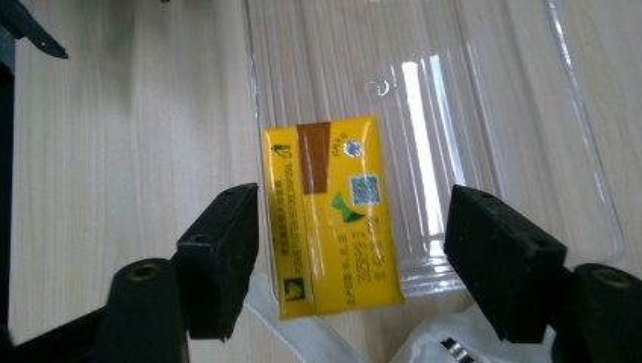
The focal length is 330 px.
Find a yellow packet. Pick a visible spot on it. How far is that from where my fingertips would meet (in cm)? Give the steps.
Where the fingertips would meet: pixel (346, 200), depth ≈ 11.2 cm
Yellow packet: pixel (335, 263), depth ≈ 10.3 cm
Forward = object depth - fingertip depth = 10.3 - 11.2 = -0.9 cm
Right of the fingertips ≈ -0.4 cm
Down from the fingertips ≈ 1.9 cm
Distance = sqrt(forward^2 + right^2 + down^2) = sqrt((-0.9)^2 + (-0.4)^2 + 1.9^2) = 2.1 cm
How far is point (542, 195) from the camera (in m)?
0.222
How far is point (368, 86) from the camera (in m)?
0.236
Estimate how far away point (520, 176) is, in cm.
22.5
